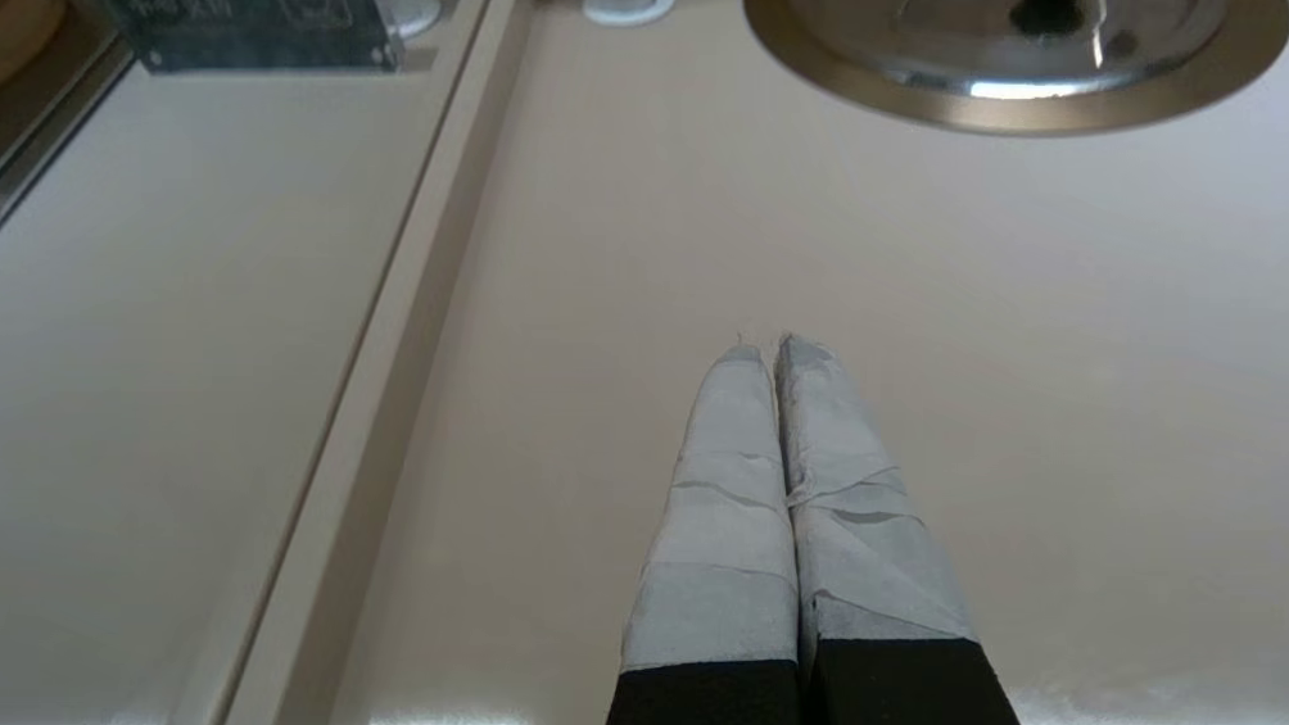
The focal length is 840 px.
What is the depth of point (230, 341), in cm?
34.9
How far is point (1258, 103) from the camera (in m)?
0.404
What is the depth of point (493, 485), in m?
0.292
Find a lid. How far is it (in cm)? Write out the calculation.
Position in the image: (940, 10)
Opposite edges: (803, 23), (1222, 23)
Size in pixels = 1222 - 803 = 419 px
Physical size ≈ 22.3 cm
Depth = focal length × physical size / size in pixels = 840 × 22.3 / 419 = 44.7 cm
